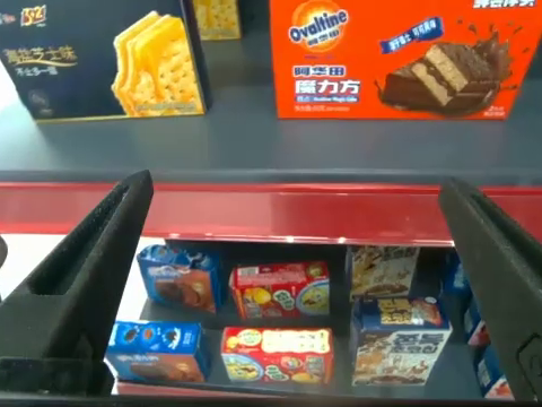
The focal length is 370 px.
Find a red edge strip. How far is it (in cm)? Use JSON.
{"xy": [360, 214], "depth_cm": 22.9}
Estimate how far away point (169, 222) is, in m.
0.250
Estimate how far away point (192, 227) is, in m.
0.251
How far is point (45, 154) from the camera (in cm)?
26.8
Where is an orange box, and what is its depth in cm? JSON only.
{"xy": [350, 78], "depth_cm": 23.8}
